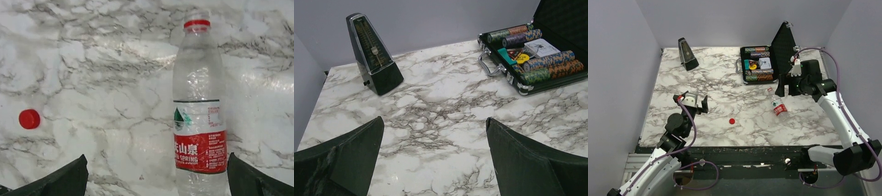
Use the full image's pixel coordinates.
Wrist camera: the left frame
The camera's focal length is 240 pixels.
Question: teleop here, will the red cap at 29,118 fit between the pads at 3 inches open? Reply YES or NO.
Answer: YES

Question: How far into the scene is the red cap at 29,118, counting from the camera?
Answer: 14.9 inches

